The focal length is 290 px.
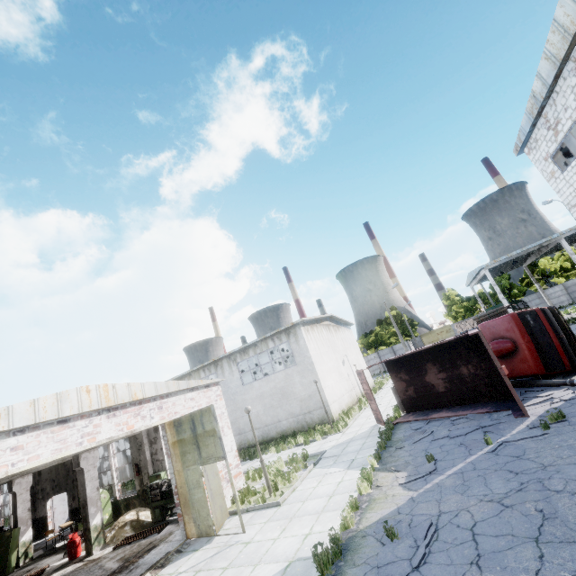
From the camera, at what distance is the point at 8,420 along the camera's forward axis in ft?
23.7

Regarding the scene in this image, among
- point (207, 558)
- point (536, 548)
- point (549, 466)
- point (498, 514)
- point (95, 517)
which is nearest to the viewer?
point (536, 548)

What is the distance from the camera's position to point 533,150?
15219 mm

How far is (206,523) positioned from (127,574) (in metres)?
2.60

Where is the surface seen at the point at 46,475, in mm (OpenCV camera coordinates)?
(-16309, 12665, 19438)

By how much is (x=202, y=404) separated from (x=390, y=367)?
10.4 meters

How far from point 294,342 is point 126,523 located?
14472 mm

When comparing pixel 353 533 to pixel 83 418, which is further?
pixel 83 418

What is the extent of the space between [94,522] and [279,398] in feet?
44.3

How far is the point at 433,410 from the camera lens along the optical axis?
14.4 metres

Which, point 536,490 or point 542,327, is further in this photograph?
point 542,327

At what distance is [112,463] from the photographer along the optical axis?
16797 mm

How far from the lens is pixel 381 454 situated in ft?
37.7

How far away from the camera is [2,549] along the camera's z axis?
44.9ft

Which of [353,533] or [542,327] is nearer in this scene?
[353,533]

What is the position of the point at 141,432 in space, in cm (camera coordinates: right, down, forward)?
(-797, 787, 1570)

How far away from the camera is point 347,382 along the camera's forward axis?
1078 inches

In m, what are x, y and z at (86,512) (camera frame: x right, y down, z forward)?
(-8.61, 9.61, 12.33)

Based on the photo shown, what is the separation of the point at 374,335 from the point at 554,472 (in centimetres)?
5132

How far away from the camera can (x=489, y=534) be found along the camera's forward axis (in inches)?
209

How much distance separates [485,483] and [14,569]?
68.2 ft

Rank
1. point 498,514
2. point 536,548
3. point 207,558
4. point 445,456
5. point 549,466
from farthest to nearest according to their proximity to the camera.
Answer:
point 445,456 → point 207,558 → point 549,466 → point 498,514 → point 536,548

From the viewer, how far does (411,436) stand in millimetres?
12172
